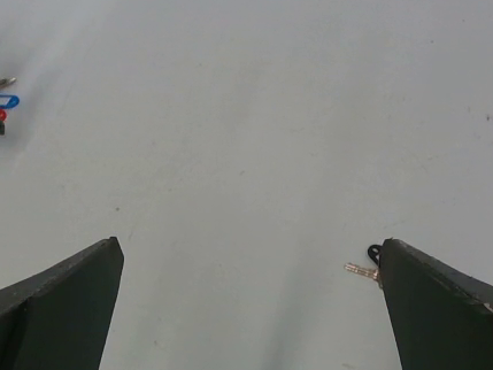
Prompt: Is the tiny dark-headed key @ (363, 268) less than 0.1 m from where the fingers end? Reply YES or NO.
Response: NO

